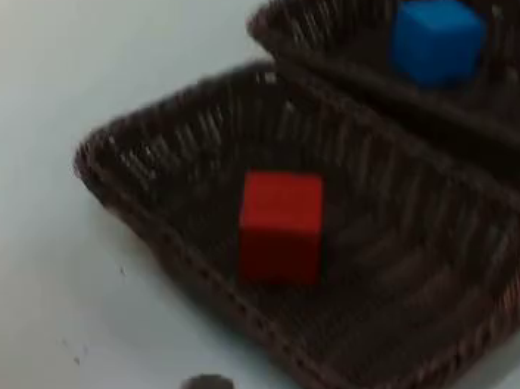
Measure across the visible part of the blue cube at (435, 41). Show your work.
Actual size ~ 7.0 cm
Opposite edges: (392, 41), (483, 41)
Apparent size = 483 - 392 = 91 px
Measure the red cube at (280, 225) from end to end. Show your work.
Actual size ~ 7.0 cm
Opposite edges: (278, 284), (283, 172)
Apparent size = sqrt((283 - 278)**2 + (284 - 172)**2) = 112 px
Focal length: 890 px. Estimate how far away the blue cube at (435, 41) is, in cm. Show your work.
Distance from the camera = focal length * actual size / apparent size = 890 * 7.0 / 91 = 68.5 cm
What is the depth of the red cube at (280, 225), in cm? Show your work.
Distance from the camera = focal length * actual size / apparent size = 890 * 7.0 / 112 = 55.6 cm
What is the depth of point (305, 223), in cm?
52.9
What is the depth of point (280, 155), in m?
0.658
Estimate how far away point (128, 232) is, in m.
0.618
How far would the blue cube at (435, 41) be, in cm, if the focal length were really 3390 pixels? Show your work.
Distance from the camera = focal length * actual size / apparent size = 3390 * 7.0 / 91 = 260.8 cm
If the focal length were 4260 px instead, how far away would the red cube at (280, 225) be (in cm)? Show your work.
Distance from the camera = focal length * actual size / apparent size = 4260 * 7.0 / 112 = 266.2 cm
